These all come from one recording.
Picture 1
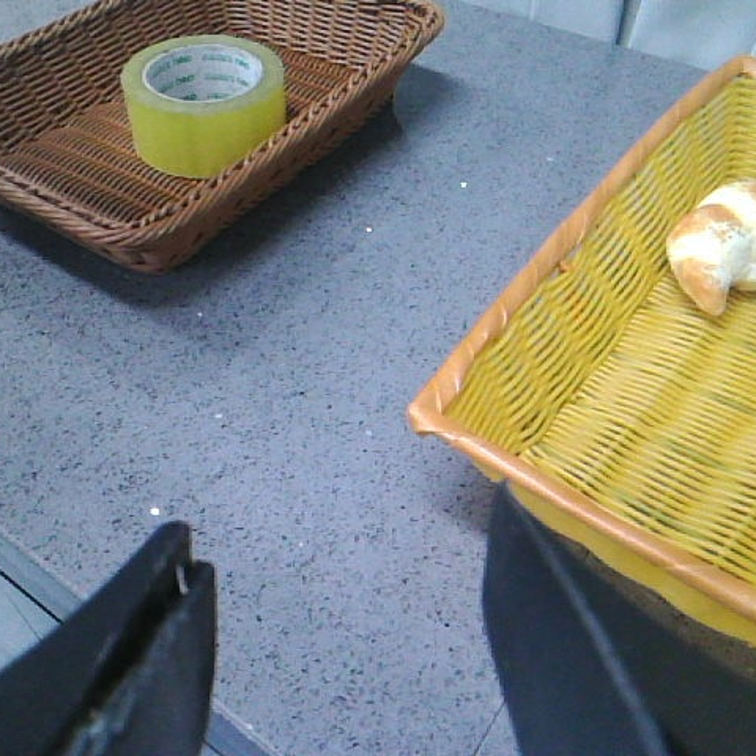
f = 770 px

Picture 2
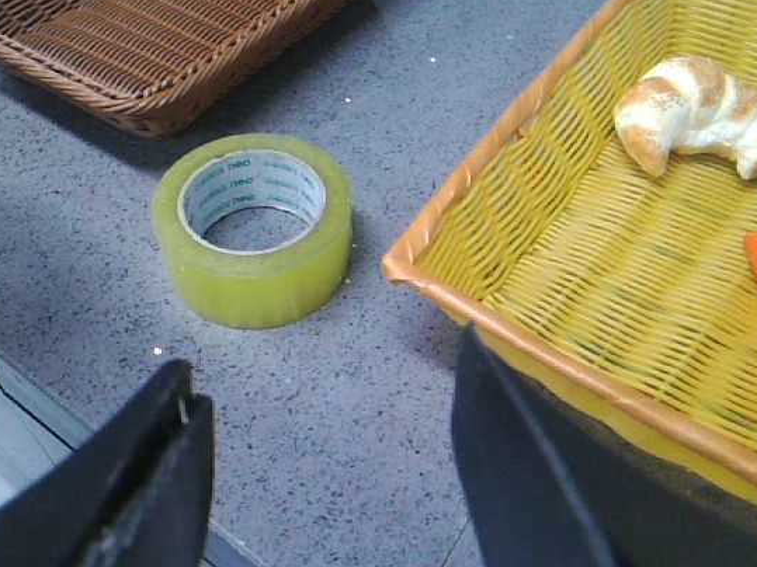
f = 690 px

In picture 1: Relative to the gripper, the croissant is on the right.
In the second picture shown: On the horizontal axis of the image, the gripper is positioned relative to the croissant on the left.
